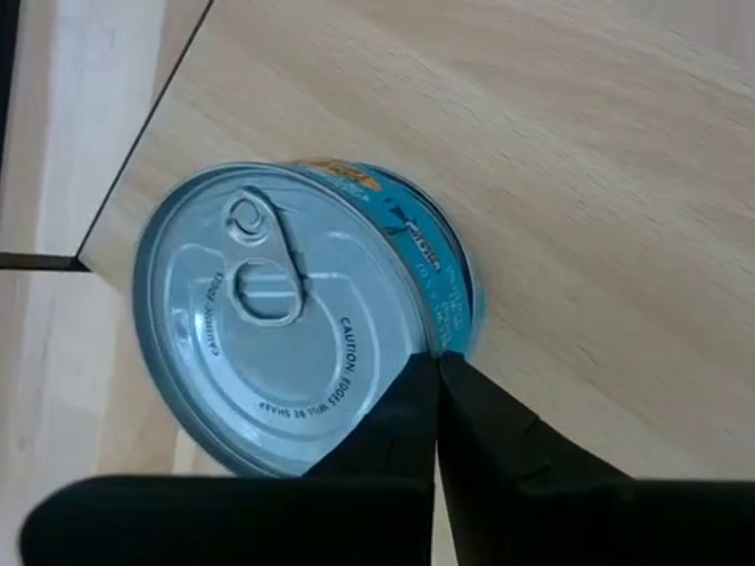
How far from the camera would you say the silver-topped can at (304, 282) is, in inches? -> 4.7 in
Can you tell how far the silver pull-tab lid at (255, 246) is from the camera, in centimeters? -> 12.0 cm
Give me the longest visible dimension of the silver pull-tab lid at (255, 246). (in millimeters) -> 32 mm
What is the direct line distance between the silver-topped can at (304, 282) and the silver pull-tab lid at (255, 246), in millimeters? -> 14 mm
